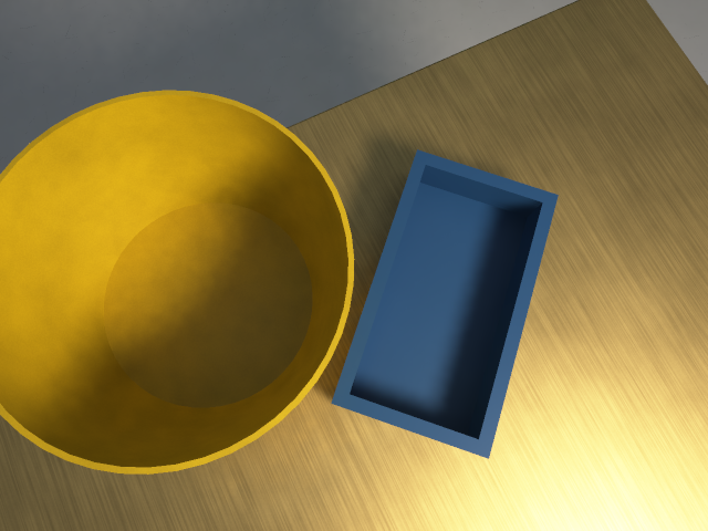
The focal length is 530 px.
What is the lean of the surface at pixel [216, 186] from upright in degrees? 20
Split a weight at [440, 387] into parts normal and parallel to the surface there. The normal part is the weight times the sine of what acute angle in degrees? 90
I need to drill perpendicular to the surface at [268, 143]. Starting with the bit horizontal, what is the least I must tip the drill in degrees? 7
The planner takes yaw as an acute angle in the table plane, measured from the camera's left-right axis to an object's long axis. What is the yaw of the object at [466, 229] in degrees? 71
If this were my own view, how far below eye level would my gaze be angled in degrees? 76
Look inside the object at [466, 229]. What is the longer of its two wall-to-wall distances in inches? 5.9
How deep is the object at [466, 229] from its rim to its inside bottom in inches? 1.1
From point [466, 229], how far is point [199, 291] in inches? 7.2
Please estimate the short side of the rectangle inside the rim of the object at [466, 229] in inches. 3.0
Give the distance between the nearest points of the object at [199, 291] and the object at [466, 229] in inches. 0.6
